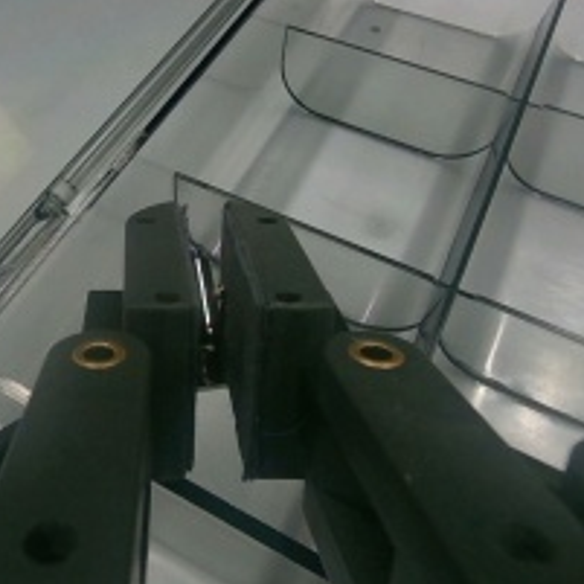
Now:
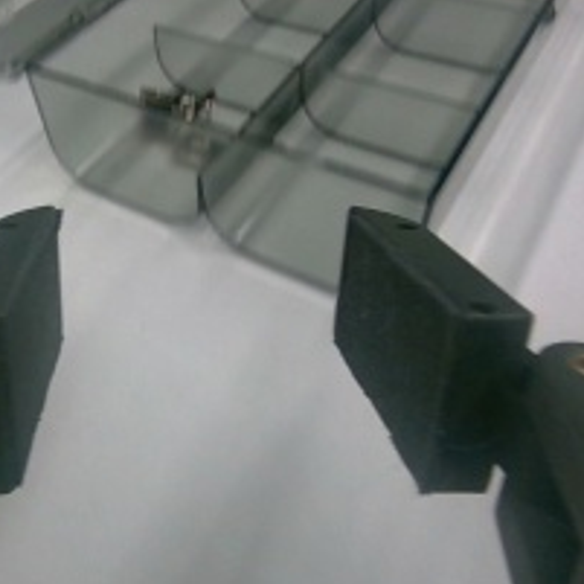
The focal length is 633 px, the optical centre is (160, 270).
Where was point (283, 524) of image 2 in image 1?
out of view
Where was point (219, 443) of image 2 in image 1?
out of view
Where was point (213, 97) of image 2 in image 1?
hidden
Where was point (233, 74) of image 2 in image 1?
hidden
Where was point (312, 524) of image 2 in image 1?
out of view
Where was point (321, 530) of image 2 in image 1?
out of view
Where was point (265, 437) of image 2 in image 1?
out of view
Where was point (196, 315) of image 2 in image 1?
out of view
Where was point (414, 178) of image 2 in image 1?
out of view
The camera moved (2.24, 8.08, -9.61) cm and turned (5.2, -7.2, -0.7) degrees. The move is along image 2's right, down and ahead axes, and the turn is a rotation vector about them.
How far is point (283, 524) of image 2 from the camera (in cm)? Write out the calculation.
In image 1: out of view, so can't triangulate
Depth: about 13.7 cm
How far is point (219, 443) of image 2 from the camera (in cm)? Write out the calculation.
In image 1: out of view, so can't triangulate
Depth: about 15.2 cm
